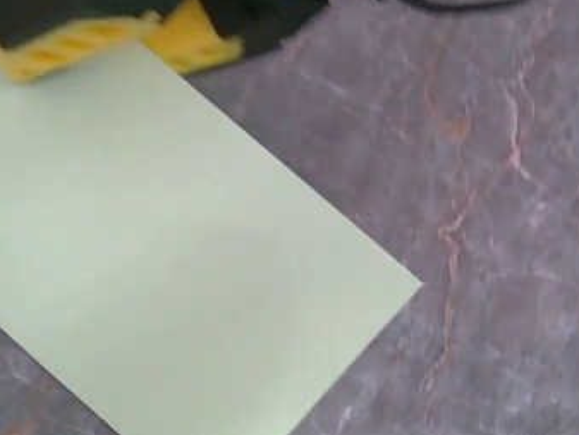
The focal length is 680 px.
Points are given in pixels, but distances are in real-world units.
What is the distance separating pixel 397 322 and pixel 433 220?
0.04 meters

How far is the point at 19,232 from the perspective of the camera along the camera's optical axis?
0.22 m

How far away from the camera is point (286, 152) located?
0.825ft

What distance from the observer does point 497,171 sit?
26.6 cm

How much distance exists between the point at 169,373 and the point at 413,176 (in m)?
0.12

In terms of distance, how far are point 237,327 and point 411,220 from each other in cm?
7.6

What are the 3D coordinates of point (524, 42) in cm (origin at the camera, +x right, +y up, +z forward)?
(10.5, 7.8, 29.5)

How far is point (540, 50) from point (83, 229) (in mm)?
207

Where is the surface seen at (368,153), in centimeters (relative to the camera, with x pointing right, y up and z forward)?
(3.0, 2.4, 25.8)

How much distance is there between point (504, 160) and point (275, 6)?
0.13m

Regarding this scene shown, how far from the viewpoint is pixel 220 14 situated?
0.19 meters

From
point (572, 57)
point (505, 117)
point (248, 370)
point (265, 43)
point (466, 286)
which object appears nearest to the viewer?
point (265, 43)

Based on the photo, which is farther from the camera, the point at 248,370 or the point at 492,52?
the point at 492,52

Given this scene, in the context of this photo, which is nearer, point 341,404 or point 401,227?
point 341,404

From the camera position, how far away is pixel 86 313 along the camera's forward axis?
21.7 centimetres

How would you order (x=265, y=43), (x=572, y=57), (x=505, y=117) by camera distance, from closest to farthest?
(x=265, y=43)
(x=505, y=117)
(x=572, y=57)

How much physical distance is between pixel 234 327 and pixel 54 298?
5.7cm

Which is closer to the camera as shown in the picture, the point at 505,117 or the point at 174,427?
the point at 174,427

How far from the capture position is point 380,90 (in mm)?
270

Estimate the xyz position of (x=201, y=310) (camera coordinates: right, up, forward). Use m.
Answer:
(-0.028, -0.030, 0.224)

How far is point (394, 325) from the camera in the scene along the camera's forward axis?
0.23 meters

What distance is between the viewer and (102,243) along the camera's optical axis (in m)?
0.23

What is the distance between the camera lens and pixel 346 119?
0.859 ft
